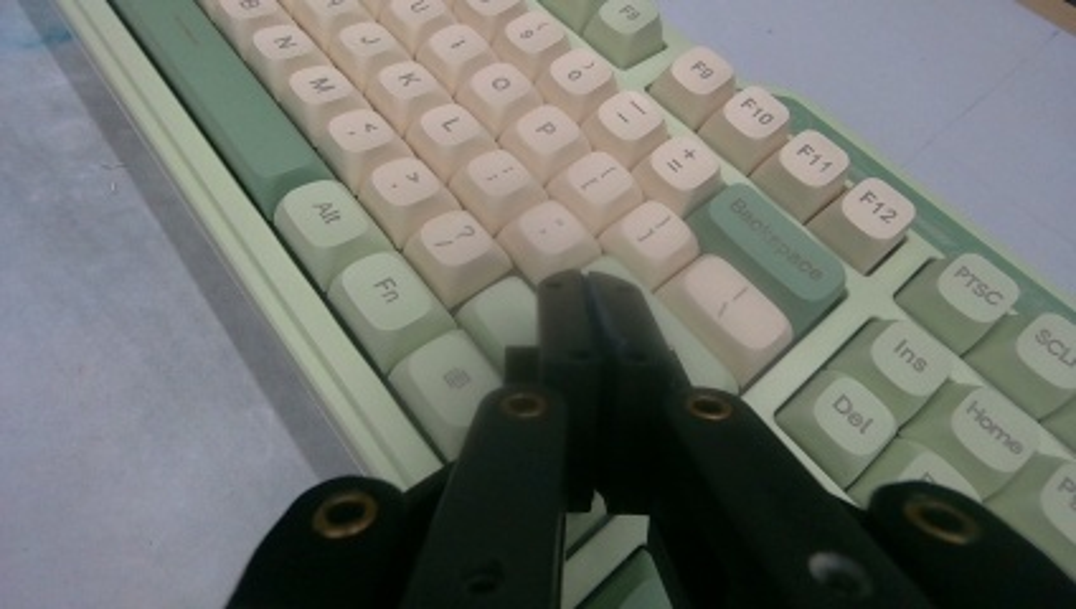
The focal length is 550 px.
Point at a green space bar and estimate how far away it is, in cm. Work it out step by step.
Pixel: (275, 161)
Endpoints: (191, 111), (247, 70)
Span in pixels = √((247 - 191)² + (111 - 70)²) = 69 px
Real span ≈ 1.6 cm
Depth = focal length × real span / span in pixels = 550 × 1.6 / 69 = 12.8 cm
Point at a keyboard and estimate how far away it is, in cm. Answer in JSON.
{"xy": [425, 150], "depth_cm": 13.3}
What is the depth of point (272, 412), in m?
0.12
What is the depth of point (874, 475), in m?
0.11
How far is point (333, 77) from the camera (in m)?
0.14
